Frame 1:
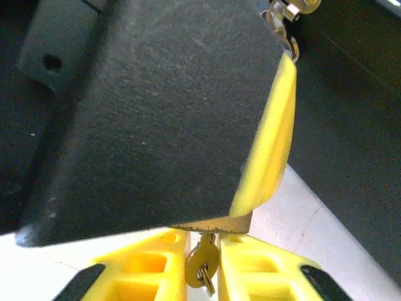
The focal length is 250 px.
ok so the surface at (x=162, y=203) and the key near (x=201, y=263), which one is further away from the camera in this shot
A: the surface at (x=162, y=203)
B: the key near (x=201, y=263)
B

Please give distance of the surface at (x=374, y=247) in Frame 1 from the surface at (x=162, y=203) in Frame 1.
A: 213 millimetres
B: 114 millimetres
B

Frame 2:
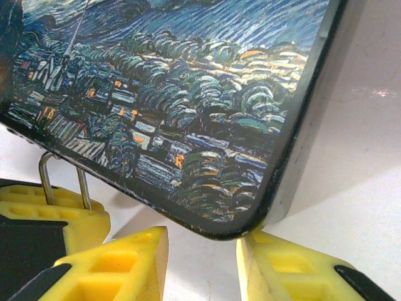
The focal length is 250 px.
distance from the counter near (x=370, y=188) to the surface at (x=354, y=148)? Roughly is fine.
21 millimetres

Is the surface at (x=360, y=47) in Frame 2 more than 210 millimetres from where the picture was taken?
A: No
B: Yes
A

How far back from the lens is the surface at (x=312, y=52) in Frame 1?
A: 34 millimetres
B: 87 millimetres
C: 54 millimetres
B

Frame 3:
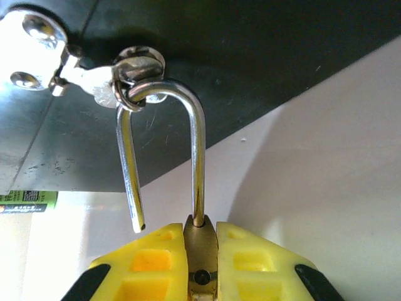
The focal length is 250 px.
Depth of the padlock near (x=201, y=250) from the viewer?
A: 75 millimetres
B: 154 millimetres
A

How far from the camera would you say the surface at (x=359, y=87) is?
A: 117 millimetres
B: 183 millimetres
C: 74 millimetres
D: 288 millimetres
C

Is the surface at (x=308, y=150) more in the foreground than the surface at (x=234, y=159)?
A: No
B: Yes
B

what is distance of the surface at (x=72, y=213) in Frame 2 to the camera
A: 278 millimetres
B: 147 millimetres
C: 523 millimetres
B

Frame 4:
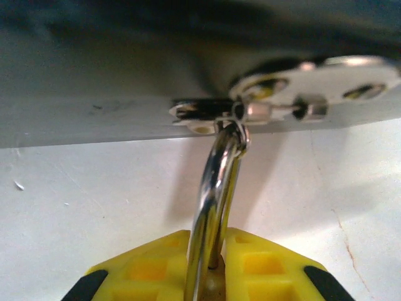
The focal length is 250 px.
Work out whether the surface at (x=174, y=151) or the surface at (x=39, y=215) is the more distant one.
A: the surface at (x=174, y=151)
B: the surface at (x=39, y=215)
A

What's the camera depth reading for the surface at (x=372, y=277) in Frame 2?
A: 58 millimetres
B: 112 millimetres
B

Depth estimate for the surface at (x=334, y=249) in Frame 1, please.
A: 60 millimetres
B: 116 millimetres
B

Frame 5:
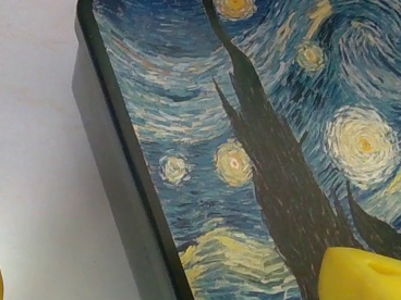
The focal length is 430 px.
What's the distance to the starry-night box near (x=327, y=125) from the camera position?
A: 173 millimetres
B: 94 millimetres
A

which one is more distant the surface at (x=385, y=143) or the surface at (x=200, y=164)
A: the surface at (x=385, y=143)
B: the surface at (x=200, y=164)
A

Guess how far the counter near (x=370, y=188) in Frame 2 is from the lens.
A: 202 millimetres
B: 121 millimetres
B

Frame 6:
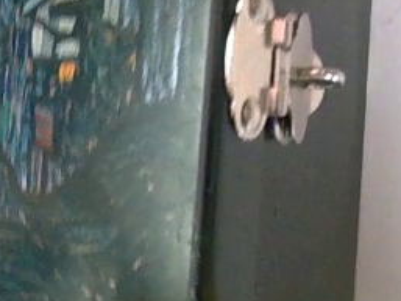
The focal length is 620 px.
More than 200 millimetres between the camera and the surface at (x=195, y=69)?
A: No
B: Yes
A

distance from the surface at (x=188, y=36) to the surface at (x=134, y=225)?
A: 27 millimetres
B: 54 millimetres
A

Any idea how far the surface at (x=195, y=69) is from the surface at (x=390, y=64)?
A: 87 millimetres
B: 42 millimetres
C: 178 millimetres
A

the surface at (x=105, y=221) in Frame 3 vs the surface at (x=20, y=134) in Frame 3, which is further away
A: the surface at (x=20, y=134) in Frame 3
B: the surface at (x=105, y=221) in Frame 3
B

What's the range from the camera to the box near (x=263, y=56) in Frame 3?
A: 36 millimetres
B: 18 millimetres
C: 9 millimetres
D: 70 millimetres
D

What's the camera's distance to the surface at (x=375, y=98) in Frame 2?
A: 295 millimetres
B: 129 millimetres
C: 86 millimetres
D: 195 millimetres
B

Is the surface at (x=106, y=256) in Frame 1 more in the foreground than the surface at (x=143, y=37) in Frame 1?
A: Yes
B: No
B

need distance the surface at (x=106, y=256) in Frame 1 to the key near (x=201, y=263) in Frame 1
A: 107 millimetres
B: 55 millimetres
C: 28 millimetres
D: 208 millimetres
C

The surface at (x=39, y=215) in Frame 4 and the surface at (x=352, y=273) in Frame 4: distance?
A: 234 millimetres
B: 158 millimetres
B

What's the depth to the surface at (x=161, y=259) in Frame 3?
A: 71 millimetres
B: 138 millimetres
A

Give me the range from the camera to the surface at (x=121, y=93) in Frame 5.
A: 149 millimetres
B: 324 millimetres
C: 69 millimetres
A

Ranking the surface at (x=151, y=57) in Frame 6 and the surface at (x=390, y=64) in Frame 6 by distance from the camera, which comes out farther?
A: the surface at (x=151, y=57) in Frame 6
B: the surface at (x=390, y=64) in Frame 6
B

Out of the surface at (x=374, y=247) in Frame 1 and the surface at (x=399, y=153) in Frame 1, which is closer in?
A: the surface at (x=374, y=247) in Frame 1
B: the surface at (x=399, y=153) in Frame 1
B

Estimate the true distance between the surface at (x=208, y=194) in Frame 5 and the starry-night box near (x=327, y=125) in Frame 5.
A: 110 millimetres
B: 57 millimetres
B

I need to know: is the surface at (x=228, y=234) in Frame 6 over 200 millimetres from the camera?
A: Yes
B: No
B

